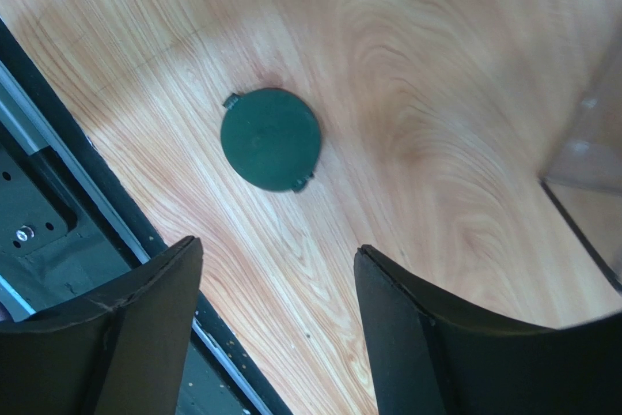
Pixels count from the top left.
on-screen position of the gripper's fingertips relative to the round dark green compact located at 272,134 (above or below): below
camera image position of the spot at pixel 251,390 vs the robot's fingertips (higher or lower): lower
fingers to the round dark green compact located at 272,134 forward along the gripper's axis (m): 0.065
